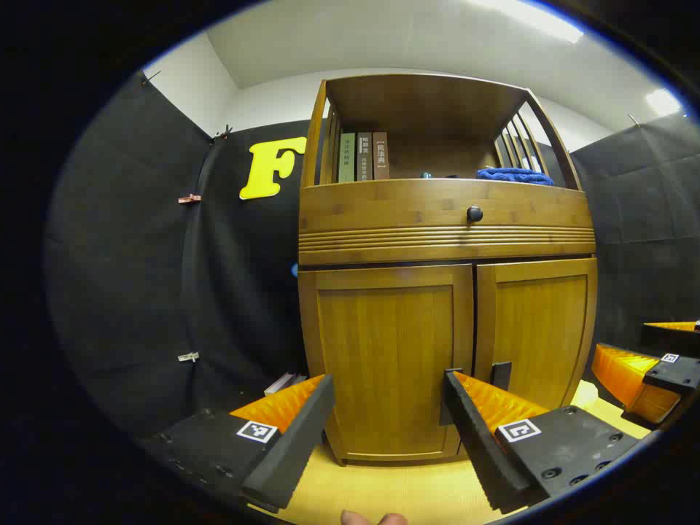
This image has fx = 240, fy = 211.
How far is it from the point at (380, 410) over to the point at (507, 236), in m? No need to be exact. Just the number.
0.42

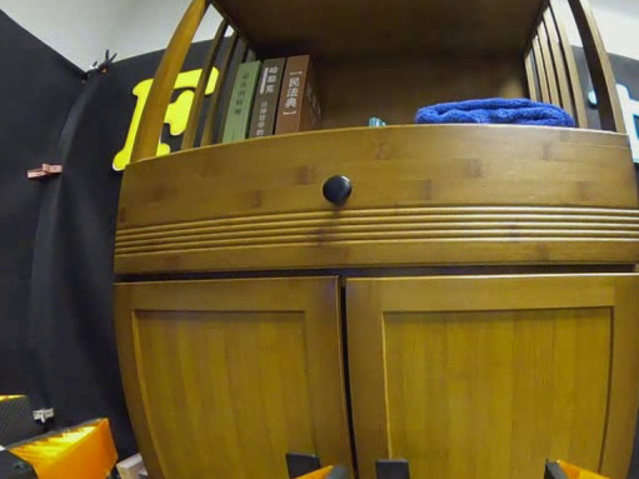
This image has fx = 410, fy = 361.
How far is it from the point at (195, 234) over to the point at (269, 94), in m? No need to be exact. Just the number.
0.42

